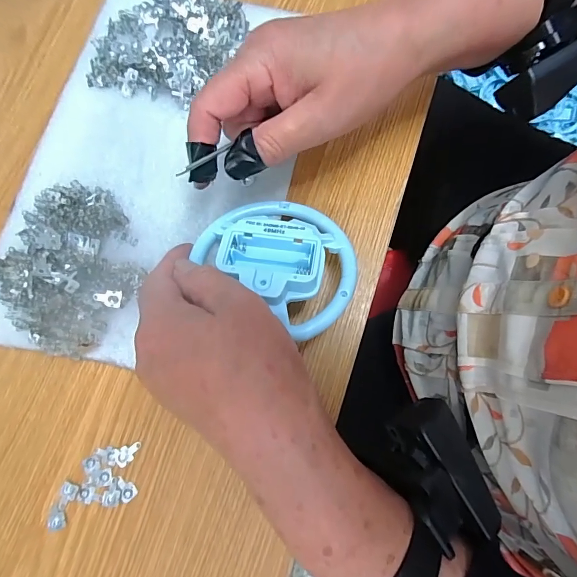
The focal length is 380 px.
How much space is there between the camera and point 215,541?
228 millimetres

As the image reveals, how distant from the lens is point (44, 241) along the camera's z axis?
0.253m

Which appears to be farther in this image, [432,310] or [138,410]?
[432,310]

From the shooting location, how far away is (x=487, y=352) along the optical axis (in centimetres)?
27.0

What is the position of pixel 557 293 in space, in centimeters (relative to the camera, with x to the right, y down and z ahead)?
(15.9, 0.3, 22.6)

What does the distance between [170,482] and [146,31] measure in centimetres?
34.0

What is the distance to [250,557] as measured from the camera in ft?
0.742

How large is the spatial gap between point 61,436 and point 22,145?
219 mm

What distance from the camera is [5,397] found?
24.7 cm

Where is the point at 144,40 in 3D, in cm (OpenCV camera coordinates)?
(-11.5, -19.8, 30.4)

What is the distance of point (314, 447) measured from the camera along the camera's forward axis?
6.23 inches

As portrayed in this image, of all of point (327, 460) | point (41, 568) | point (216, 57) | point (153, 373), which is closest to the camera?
point (327, 460)

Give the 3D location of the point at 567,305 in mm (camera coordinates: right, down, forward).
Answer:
(159, 10, 217)

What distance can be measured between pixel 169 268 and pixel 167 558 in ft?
0.562

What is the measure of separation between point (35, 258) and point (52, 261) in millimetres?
13

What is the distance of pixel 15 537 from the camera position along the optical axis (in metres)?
0.229

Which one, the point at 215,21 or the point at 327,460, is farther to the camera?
the point at 215,21

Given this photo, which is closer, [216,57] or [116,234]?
[116,234]

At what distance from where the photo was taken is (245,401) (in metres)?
0.159

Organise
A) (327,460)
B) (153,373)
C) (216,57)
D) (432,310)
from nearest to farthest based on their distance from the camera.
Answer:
1. (327,460)
2. (153,373)
3. (216,57)
4. (432,310)

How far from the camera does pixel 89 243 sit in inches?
10.00

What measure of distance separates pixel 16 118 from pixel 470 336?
38.6cm

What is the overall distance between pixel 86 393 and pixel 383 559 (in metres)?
0.198
